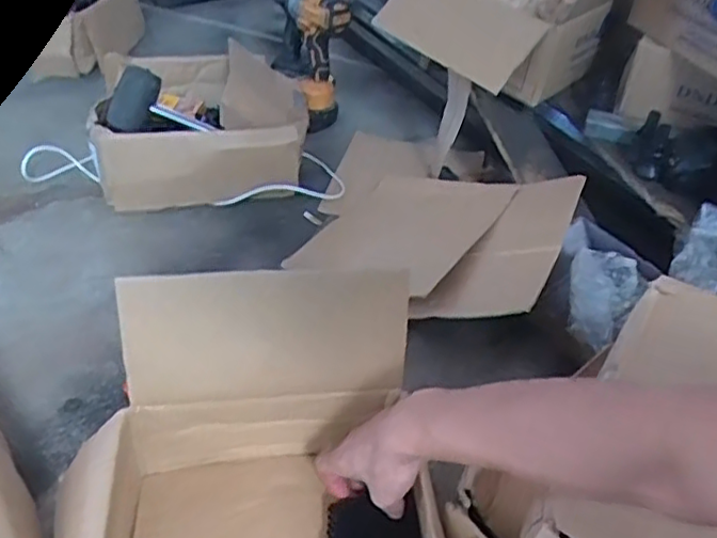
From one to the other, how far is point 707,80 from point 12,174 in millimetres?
1115

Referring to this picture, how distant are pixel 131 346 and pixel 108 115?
0.668m

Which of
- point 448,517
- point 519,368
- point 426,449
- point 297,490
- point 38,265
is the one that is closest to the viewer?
point 426,449

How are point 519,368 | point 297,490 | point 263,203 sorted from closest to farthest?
1. point 297,490
2. point 519,368
3. point 263,203

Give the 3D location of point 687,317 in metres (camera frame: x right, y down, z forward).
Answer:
(0.293, 0.043, 0.606)

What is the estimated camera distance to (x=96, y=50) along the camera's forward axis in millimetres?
1571

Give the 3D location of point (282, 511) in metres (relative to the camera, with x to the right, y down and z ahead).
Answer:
(-0.074, 0.237, 0.664)

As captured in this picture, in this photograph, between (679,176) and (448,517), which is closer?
(448,517)

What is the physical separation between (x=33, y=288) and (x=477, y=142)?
2.838ft

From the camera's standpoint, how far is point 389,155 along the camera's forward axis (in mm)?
1329

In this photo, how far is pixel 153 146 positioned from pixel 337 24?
1.544 ft

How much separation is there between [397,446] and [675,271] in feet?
1.633

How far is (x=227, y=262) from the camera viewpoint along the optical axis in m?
1.084

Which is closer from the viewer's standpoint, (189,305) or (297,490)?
(189,305)

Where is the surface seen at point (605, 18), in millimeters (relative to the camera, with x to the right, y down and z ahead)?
(416, -421, 1146)

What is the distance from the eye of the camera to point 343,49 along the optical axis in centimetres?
192.0

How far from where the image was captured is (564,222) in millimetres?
1043

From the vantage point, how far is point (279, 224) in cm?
115.6

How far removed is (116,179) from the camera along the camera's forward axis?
3.604ft

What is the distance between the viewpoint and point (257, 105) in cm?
121.7

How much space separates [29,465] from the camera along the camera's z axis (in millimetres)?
752

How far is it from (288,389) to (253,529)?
0.136m

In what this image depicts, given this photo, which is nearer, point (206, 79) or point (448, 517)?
point (448, 517)
